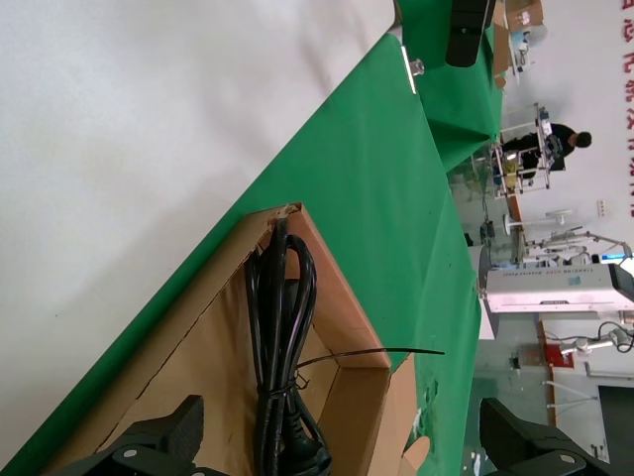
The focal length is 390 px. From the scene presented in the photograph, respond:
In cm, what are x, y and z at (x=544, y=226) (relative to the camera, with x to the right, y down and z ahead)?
(306.5, -19.1, 524.3)

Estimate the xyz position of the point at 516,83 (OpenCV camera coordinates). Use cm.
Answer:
(223.0, -177.0, 434.3)

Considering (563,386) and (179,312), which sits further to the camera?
(563,386)

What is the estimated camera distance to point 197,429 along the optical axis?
0.134 meters

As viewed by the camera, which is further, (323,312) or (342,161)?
(342,161)

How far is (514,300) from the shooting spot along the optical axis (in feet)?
9.107

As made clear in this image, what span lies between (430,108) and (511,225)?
15.483 ft

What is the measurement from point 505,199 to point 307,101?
5.571 metres

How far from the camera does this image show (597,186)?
469.8 cm

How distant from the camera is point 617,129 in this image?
4279 mm

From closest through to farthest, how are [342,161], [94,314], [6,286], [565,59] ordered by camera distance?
[6,286], [94,314], [342,161], [565,59]

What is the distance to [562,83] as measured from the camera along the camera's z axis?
419.4 cm

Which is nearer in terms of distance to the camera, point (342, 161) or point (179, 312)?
point (179, 312)

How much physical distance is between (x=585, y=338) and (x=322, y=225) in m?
5.535

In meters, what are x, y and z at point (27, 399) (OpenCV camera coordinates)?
(-0.116, 0.063, 0.153)

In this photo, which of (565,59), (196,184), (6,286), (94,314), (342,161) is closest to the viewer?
(6,286)

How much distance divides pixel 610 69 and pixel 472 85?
407.4 cm

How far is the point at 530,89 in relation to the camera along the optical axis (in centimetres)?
433.0

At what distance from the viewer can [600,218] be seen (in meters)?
4.916

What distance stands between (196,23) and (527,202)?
5665 millimetres

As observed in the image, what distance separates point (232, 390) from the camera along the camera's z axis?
25.1 centimetres

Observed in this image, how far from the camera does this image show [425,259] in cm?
58.4

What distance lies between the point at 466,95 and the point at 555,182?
4.495 meters
